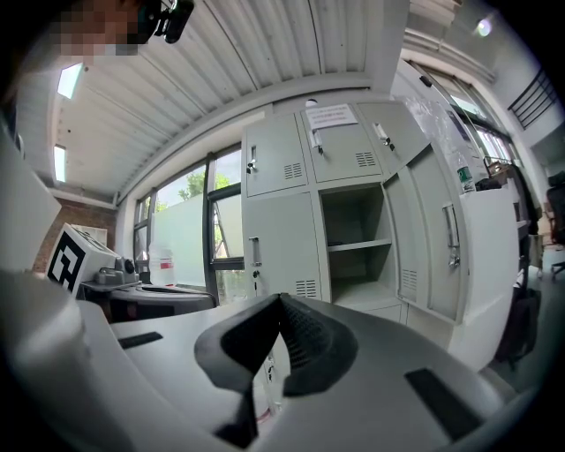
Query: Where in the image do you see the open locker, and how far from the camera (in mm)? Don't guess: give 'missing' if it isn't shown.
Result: column 357, row 246, 438mm
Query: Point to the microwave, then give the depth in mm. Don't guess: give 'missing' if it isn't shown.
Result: missing
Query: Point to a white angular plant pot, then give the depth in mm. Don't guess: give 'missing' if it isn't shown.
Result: missing
